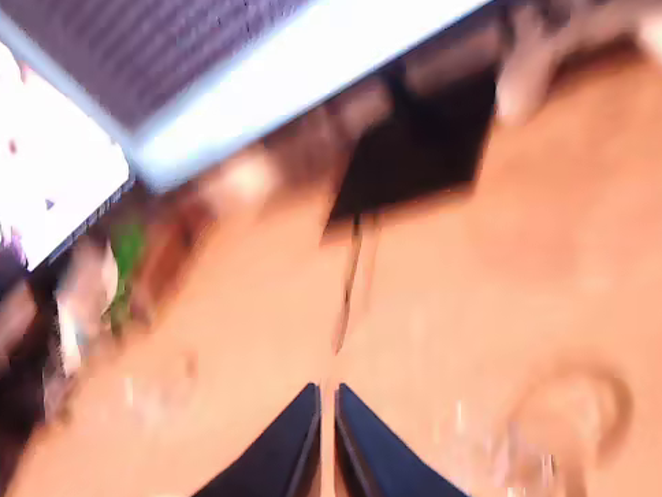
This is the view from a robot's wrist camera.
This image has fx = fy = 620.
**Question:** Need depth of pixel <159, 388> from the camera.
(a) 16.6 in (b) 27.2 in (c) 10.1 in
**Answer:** b

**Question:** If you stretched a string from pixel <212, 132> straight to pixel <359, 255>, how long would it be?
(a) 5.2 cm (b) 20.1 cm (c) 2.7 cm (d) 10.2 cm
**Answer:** b

